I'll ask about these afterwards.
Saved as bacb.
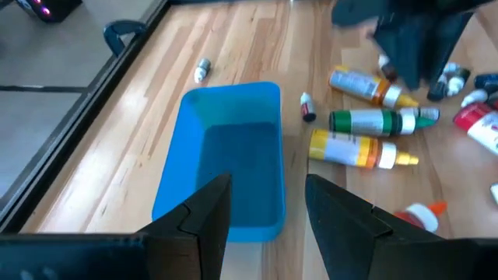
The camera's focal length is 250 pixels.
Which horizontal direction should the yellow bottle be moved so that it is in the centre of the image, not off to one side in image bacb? Left.
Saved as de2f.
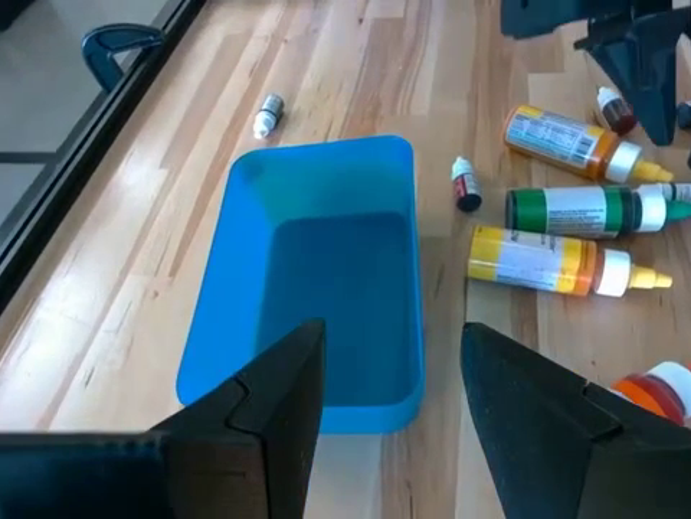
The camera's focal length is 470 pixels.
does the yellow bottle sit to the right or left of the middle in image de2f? Right.
